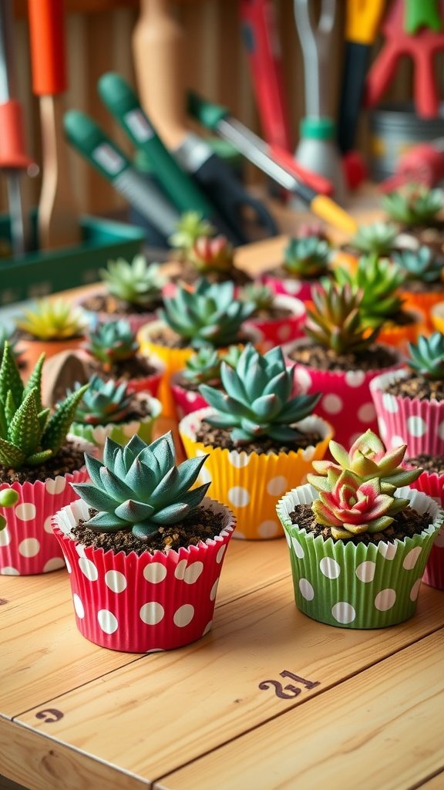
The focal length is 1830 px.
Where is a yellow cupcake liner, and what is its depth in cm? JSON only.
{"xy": [253, 475], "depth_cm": 85.2}
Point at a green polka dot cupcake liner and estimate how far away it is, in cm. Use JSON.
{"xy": [357, 568], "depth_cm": 75.4}
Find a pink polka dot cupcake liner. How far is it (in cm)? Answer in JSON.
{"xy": [142, 589], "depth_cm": 74.0}
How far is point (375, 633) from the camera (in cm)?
76.7
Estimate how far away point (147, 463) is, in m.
0.742
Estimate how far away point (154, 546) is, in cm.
73.8
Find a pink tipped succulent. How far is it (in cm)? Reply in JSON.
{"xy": [367, 463], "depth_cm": 75.3}
